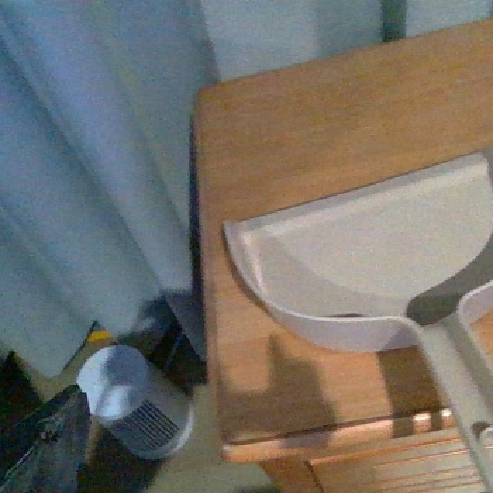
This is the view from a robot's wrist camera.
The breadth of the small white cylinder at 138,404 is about 112 millimeters.
